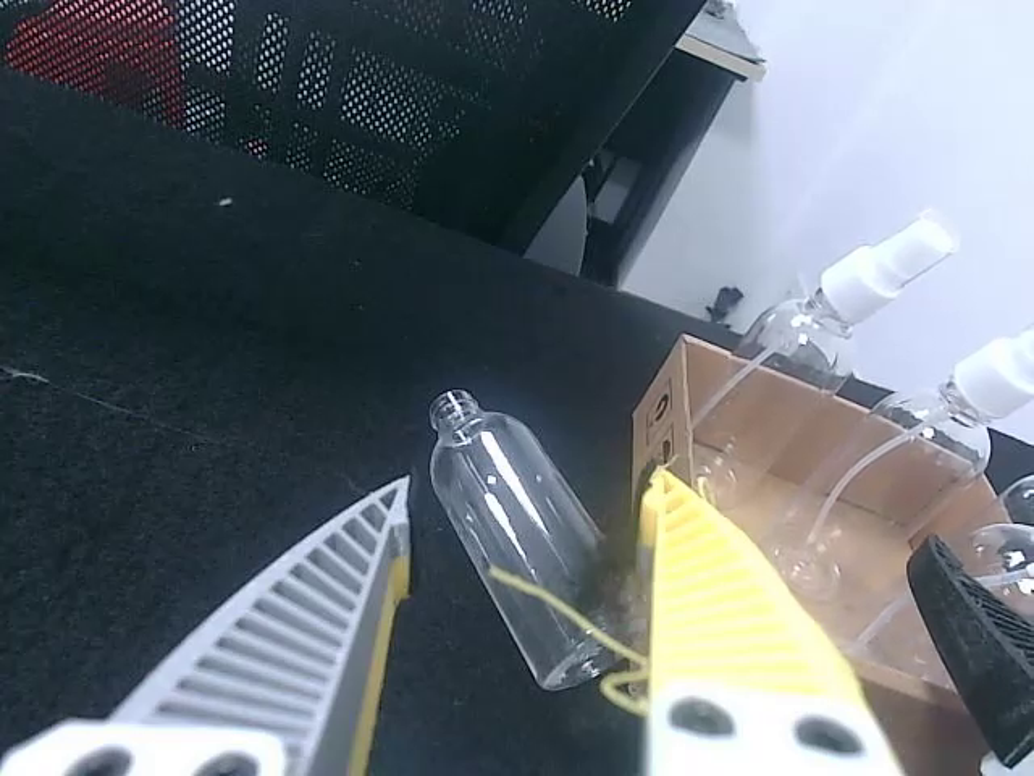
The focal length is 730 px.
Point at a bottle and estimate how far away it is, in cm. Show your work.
Pixel: (519, 518)
Edges: (472, 560), (579, 502)
Size in pixels = √((579 - 472)² + (560 - 502)²) = 122 px
Physical size ≈ 4.1 cm
Depth = focal length · physical size / size in pixels = 730 · 4.1 / 122 = 24.5 cm
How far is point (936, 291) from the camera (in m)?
1.162
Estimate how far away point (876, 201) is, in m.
1.399
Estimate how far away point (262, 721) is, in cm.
7.9
